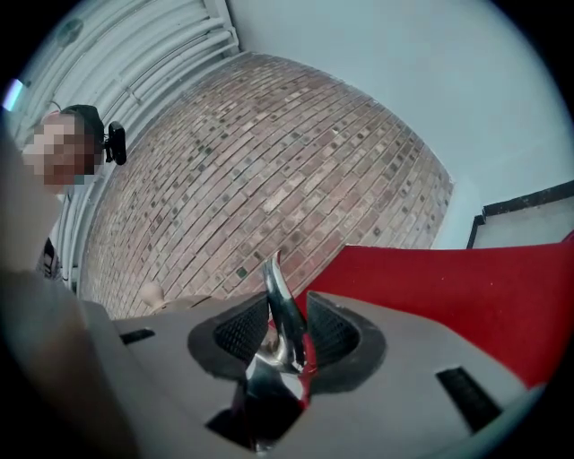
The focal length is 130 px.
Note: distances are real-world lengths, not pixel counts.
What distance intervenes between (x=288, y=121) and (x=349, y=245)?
672 mm

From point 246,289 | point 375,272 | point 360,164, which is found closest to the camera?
point 375,272

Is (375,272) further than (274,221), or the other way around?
(274,221)

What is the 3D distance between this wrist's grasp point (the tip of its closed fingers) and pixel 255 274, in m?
0.460

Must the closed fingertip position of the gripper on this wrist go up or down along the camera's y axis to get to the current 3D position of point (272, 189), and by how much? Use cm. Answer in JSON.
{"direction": "up", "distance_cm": 21.5}

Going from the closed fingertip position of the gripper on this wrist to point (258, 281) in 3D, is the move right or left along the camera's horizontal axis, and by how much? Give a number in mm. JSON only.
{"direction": "left", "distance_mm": 106}

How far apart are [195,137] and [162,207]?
44.1 centimetres

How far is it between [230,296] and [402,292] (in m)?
0.584

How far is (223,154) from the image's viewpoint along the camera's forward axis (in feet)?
1.937

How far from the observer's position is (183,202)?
0.573m

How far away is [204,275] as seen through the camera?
1.746 feet

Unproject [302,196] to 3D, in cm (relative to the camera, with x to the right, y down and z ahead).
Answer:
(6.8, -12.9, 55.4)

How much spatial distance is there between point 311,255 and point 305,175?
0.341m

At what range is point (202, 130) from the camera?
0.618 metres

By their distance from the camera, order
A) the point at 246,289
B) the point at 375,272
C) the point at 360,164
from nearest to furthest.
the point at 375,272 < the point at 246,289 < the point at 360,164

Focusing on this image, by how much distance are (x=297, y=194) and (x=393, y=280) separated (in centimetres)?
45.0

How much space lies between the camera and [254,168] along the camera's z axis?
0.575 meters

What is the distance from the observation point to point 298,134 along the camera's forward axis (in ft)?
1.927

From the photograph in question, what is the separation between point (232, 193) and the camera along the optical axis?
56.7cm

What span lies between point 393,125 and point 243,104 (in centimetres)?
92.3

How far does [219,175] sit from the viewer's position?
579 mm

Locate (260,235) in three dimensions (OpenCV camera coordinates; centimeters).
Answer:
(-10.5, 3.2, 54.3)

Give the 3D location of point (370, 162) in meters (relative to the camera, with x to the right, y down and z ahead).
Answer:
(0.412, -0.317, 0.560)

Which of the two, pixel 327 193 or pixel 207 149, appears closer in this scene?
pixel 327 193

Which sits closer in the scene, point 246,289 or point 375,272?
point 375,272

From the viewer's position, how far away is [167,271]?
539 mm

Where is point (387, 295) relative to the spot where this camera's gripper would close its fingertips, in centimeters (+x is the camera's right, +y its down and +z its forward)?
(18.2, 6.5, 8.0)
